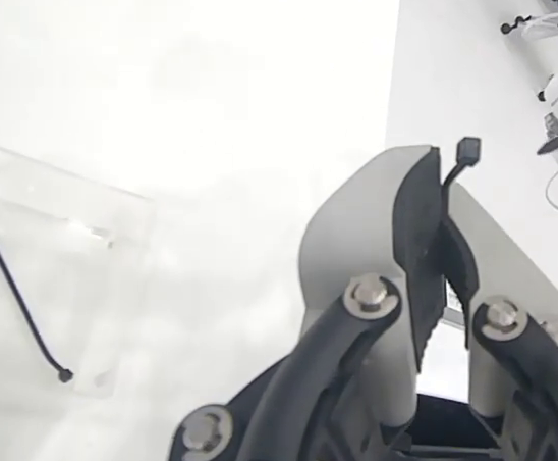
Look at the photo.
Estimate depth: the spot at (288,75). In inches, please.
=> The depth is 16.7 inches.
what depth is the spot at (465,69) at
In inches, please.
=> 86.3 inches from the camera.
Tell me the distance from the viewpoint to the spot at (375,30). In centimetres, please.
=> Roughly 53.6 centimetres from the viewpoint.
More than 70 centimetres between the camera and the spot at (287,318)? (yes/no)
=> no
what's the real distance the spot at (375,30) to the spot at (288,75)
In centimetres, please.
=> Looks like 17.7 centimetres.
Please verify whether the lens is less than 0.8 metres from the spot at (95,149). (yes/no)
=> yes
